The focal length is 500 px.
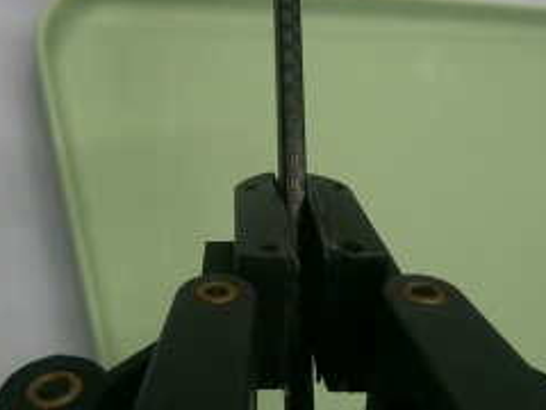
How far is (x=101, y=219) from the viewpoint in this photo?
15.3cm

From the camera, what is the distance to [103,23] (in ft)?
0.573

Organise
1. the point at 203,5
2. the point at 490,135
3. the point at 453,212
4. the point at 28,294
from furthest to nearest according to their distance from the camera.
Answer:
the point at 490,135
the point at 453,212
the point at 203,5
the point at 28,294

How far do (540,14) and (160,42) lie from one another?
257 mm

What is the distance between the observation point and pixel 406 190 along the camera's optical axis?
225mm

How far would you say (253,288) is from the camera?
7.3 cm

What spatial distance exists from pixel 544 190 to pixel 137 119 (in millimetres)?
222

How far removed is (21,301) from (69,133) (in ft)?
0.180

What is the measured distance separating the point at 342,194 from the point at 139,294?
83mm

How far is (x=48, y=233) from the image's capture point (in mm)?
149

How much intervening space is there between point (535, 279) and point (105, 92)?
0.711ft

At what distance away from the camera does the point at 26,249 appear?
0.145 meters

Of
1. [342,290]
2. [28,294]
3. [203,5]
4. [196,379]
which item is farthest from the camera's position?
[203,5]

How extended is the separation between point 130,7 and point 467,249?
17.8 cm

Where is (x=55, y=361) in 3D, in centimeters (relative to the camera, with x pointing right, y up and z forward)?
(-2.8, -2.0, 6.1)

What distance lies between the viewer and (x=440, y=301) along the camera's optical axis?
0.244 feet

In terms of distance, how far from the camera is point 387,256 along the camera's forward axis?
0.266 ft

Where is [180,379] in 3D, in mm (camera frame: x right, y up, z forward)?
(-11, -20, 57)

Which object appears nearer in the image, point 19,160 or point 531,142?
point 19,160

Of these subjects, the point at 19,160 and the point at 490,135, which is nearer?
the point at 19,160

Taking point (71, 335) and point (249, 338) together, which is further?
point (71, 335)

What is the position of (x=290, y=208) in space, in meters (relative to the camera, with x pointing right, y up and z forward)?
(0.003, -0.001, 0.097)

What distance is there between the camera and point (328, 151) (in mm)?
209
